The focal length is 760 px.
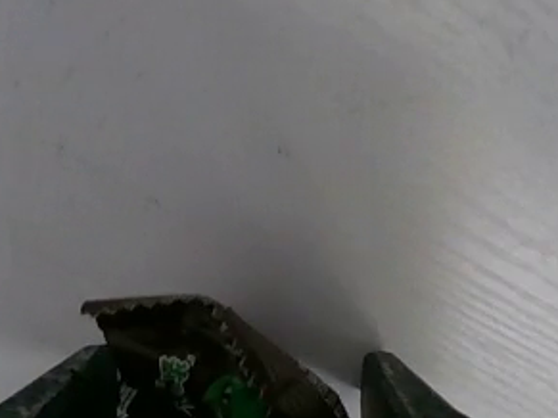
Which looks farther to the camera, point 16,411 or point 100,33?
point 100,33

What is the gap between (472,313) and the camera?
0.146 metres

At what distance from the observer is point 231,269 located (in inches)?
5.71

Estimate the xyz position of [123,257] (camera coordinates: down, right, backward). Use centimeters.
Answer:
(1.0, -3.0, -14.6)

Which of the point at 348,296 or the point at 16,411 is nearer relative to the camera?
the point at 16,411

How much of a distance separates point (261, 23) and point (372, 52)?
19 millimetres

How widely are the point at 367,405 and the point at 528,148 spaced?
55mm

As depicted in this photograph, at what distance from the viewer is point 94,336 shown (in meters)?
0.152

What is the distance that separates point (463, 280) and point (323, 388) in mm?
35

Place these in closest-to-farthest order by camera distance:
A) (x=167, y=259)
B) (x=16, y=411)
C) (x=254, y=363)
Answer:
1. (x=16, y=411)
2. (x=254, y=363)
3. (x=167, y=259)

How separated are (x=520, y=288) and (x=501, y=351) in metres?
0.014

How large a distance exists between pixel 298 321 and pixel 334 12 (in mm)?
58

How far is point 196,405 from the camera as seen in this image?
0.420 ft

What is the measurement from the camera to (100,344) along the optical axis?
0.498ft

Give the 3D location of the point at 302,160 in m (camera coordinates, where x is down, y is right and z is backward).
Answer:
(-0.009, 0.004, -0.137)

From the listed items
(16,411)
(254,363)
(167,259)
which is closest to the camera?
(16,411)

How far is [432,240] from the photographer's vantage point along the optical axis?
141 mm

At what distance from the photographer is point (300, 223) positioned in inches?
5.55

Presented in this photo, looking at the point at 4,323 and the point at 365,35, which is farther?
the point at 4,323

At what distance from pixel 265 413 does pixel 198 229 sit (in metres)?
0.039

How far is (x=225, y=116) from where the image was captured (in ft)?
0.443

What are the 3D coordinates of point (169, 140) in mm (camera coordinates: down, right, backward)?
(-12, -20, -137)

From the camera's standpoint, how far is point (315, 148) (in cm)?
13.6
